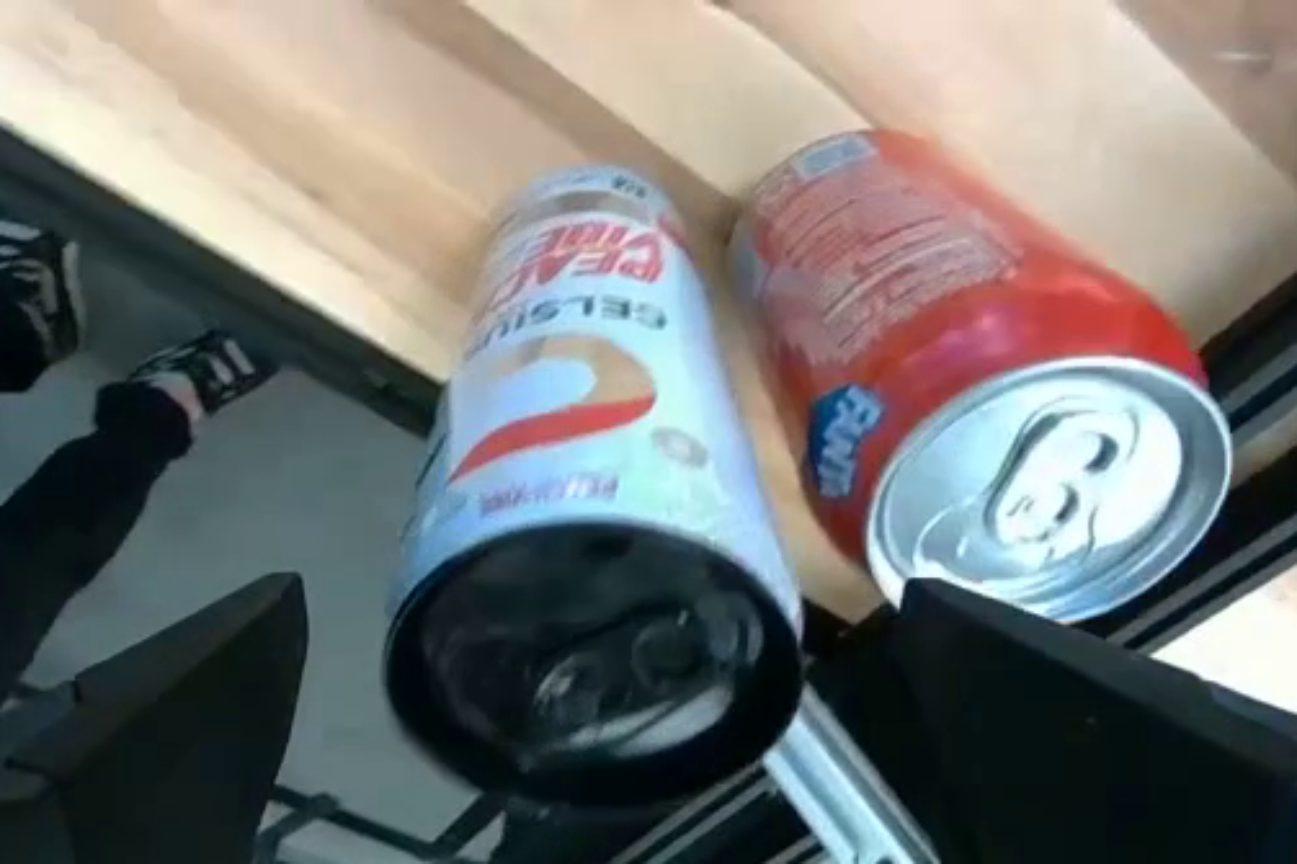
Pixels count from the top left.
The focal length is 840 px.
- Suppose the red can at x=970, y=388 is moved to where the white can at x=591, y=517 now sits. Which way does it go in the image, left or right?
- left
- If the robot grabbed at the view's centre and missed the red can at x=970, y=388, on which side of the red can at x=970, y=388 did that attempt land, right or left?
- left
